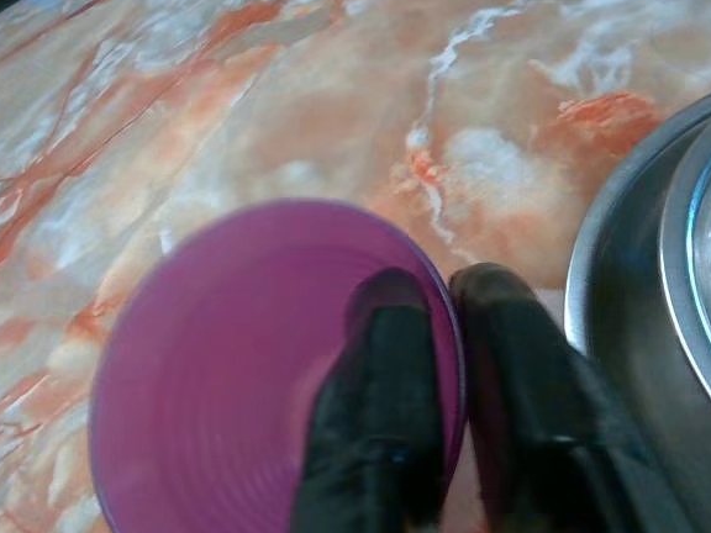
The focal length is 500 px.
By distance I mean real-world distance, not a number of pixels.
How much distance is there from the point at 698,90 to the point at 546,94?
61 mm

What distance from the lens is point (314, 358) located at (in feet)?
0.449

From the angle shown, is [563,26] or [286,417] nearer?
[286,417]

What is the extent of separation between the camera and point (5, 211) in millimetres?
307

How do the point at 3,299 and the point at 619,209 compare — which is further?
the point at 3,299

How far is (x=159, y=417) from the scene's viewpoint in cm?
12.0

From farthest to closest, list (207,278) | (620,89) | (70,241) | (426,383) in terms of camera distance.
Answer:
(70,241) → (620,89) → (207,278) → (426,383)

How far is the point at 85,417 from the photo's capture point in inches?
8.06

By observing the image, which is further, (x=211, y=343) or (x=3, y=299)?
(x=3, y=299)

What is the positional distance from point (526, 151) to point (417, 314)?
0.159 m

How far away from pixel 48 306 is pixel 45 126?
172mm

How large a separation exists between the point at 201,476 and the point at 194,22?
1.150 feet

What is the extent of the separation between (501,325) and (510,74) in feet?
0.664

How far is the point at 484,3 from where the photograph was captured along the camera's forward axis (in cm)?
27.1

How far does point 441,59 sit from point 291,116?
0.283 feet

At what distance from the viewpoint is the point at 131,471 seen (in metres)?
0.110

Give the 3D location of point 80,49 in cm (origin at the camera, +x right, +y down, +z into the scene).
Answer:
(-22.6, -17.9, 40.0)

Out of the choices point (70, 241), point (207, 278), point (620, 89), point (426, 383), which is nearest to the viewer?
point (426, 383)

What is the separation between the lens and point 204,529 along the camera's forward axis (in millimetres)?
109

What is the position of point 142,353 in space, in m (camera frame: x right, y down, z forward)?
(-0.053, 0.022, 0.124)

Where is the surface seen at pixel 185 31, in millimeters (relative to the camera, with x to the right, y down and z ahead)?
(-127, -176, 362)

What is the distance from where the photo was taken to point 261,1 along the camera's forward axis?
13.79 inches

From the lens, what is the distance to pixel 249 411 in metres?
0.132
